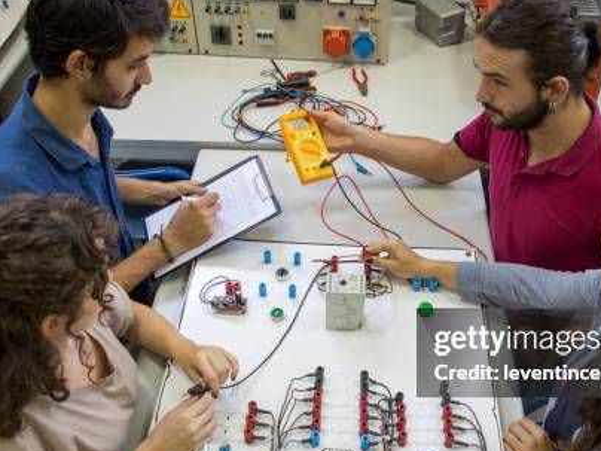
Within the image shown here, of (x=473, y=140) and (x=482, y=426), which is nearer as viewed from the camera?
(x=482, y=426)

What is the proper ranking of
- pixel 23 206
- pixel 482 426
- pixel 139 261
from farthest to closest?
pixel 139 261, pixel 482 426, pixel 23 206

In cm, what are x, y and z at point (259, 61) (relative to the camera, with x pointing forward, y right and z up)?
(232, -14, 55)

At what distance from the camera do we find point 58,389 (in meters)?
1.01

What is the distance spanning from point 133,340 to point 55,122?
1.61 ft

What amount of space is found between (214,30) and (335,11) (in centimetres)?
41

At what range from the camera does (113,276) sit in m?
1.50

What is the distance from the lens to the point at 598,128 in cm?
144

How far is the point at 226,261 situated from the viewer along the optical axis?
156 centimetres

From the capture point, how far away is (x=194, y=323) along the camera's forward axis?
1.40 m

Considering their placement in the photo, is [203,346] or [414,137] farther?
[414,137]

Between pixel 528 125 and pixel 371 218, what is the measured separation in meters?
0.43

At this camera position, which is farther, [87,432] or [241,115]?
[241,115]

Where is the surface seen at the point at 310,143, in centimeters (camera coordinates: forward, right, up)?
(172, 3, 20)

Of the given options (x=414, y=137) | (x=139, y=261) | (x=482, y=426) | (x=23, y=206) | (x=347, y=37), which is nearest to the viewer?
(x=23, y=206)

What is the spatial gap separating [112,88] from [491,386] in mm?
967

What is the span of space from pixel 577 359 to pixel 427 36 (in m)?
1.50

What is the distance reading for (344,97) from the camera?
2.13 m

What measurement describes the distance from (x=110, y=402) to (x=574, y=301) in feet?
2.95

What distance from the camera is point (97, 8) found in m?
1.34

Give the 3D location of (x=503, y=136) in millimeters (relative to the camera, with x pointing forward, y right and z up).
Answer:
(1635, 493, 216)

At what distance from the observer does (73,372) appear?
114 centimetres

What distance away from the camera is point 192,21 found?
2.28m
